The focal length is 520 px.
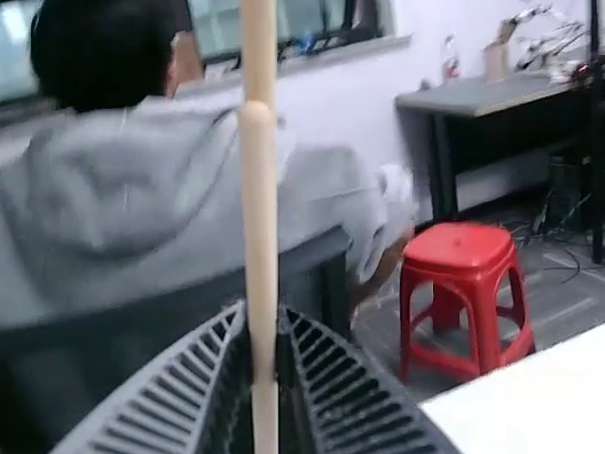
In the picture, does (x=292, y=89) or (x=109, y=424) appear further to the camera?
(x=292, y=89)

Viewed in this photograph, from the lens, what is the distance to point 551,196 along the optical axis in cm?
155.0

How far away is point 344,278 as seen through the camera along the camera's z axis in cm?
51.1

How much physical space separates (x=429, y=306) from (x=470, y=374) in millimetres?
219

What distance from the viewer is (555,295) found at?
1365 millimetres

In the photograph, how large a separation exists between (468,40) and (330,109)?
49.1 cm

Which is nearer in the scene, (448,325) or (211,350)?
(211,350)

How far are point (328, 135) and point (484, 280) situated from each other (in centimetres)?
66.3

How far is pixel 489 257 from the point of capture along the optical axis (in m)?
1.081

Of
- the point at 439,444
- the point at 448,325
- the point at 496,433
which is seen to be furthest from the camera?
the point at 448,325

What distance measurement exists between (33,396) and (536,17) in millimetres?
1744

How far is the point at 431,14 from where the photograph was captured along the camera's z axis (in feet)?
5.117

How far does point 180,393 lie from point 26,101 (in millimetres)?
1501

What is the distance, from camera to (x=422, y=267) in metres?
1.125

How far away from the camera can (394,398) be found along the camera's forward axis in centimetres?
9.5

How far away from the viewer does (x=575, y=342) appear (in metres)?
0.511

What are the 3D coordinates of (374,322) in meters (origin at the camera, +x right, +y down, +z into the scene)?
(0.192, 0.257, 1.422)

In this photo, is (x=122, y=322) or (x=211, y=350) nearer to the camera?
(x=211, y=350)

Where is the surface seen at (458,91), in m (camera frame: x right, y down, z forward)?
(0.441, -0.384, 1.493)

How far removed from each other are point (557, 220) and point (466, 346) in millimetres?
551

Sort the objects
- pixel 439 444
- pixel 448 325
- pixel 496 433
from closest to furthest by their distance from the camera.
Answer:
pixel 439 444
pixel 496 433
pixel 448 325

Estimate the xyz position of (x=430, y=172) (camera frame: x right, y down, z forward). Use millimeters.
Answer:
(379, -162, 1568)

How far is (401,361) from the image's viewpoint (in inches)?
47.75
